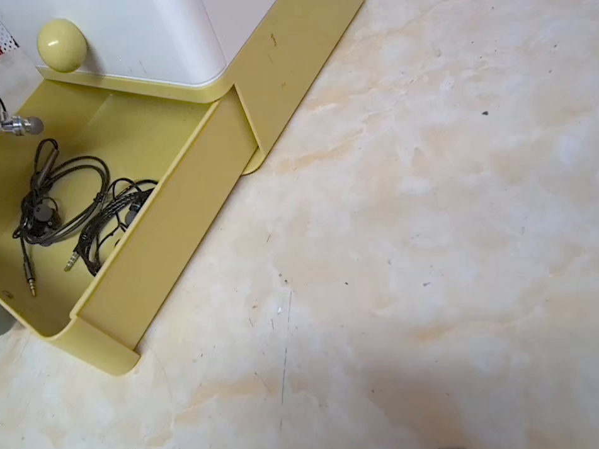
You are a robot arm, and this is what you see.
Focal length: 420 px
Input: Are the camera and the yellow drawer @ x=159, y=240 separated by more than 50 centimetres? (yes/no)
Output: No.
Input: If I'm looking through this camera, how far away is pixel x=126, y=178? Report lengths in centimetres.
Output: Around 31.7 centimetres.
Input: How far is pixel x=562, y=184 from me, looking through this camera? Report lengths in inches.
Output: Close to 9.6 inches.
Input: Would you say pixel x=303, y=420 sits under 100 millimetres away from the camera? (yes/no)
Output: No.
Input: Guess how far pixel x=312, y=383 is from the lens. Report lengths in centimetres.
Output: Roughly 21.1 centimetres from the viewpoint.
